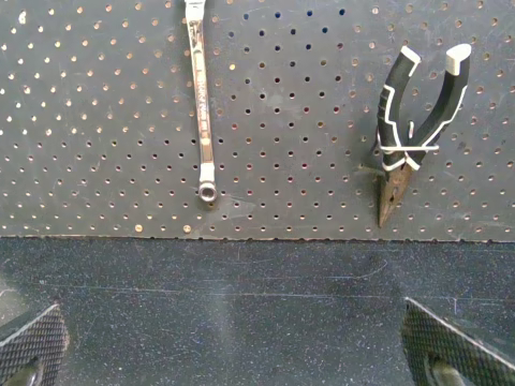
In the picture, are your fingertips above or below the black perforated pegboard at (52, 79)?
The fingertips appear below the black perforated pegboard at (52, 79) in the picture.

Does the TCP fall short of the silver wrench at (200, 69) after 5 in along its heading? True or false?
True.

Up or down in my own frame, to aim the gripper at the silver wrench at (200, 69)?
Go up.

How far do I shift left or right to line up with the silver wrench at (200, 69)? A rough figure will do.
Close to 4 cm left.

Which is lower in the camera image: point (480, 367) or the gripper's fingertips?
In the camera image, point (480, 367) appears lower than the gripper's fingertips.

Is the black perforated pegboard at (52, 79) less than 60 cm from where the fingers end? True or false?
True.

